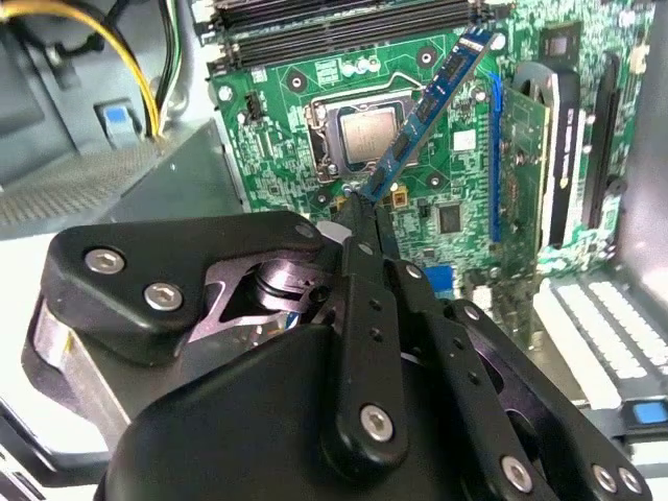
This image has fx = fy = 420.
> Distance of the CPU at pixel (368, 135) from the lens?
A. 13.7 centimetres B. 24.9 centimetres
B. 24.9 centimetres
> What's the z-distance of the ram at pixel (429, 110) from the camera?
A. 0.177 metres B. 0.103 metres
A. 0.177 metres
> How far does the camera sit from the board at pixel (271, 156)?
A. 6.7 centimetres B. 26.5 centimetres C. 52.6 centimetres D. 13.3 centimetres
B. 26.5 centimetres
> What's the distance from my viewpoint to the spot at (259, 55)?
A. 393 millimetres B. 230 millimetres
B. 230 millimetres
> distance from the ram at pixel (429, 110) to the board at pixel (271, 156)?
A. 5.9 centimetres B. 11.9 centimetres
B. 11.9 centimetres
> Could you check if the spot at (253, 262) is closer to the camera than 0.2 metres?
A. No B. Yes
B. Yes
